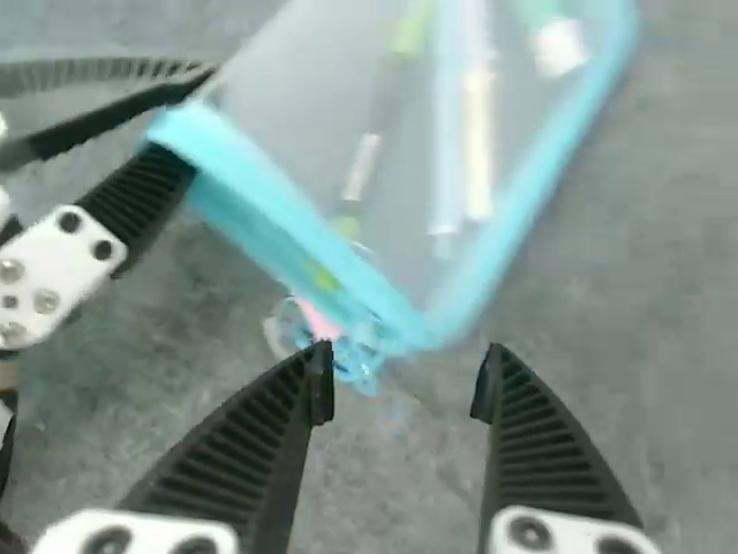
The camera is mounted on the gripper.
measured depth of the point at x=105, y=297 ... 10.0 inches
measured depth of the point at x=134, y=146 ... 9.8 inches
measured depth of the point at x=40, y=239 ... 5.1 inches
